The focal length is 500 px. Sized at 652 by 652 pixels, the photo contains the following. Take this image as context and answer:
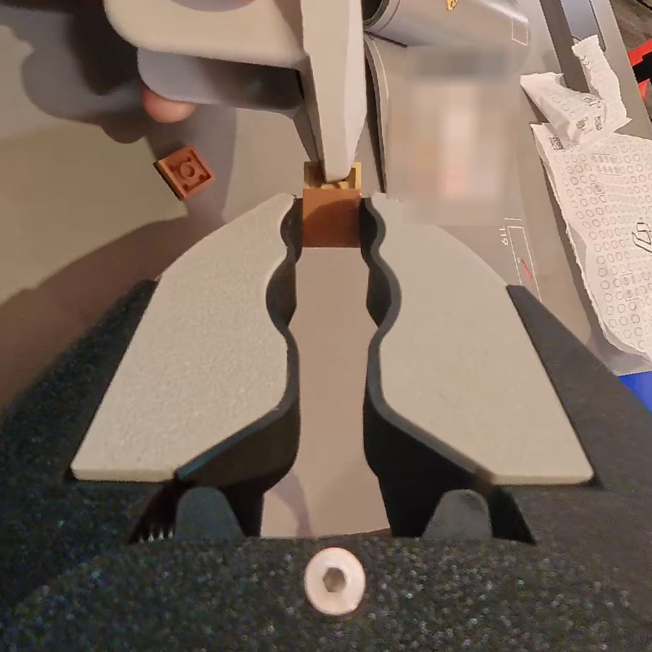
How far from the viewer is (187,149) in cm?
17.9

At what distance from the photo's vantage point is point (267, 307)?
3.56 inches

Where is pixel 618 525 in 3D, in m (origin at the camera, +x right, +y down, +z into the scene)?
(0.034, 0.022, 0.063)

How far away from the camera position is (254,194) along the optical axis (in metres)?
0.199

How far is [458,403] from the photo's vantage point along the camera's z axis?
7.5cm

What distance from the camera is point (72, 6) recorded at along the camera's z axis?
6.37 inches

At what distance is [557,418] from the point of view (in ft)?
0.242

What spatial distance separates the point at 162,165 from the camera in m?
0.172

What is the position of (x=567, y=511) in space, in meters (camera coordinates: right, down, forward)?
(0.029, 0.021, 0.065)

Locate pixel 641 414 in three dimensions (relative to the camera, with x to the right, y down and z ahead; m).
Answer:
(0.045, 0.011, 0.074)

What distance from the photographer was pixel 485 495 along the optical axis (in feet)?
0.221

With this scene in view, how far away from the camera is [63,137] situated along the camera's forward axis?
0.516 feet
